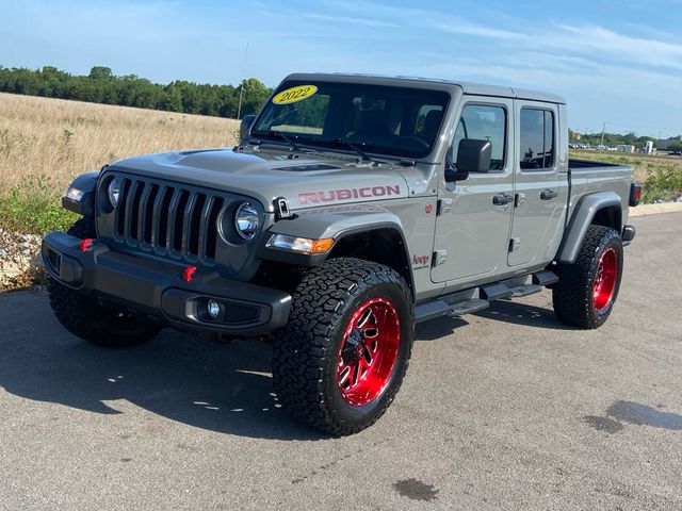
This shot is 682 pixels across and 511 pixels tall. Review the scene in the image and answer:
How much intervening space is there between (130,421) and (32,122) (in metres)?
13.8

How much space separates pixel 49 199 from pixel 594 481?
19.9 feet

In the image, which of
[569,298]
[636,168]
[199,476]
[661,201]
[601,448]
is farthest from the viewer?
[636,168]

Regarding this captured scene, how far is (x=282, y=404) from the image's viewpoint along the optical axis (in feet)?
13.0

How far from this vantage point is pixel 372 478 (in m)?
3.68

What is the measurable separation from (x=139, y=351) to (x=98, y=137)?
29.9ft

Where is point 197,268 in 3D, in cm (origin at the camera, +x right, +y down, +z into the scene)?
(-74, 7, 406)

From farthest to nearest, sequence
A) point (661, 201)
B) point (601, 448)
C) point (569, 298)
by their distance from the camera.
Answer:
point (661, 201), point (569, 298), point (601, 448)

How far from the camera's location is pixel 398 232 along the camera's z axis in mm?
4418

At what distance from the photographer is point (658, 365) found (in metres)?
5.91

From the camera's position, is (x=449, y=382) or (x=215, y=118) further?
(x=215, y=118)

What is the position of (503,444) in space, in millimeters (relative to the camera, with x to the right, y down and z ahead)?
(877, 1021, 4219)

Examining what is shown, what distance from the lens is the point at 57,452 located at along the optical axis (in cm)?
367

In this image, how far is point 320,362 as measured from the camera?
150 inches

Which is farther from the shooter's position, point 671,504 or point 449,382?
point 449,382

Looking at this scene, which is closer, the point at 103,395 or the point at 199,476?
the point at 199,476

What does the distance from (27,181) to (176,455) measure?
237 inches

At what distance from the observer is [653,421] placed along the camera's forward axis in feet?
15.6

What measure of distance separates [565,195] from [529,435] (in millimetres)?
2565

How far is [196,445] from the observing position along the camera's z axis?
3.87m

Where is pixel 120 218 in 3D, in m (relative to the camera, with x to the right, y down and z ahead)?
(-1.25, -0.21, 4.45)

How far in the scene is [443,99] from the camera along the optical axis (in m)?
5.14

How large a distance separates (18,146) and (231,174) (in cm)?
745
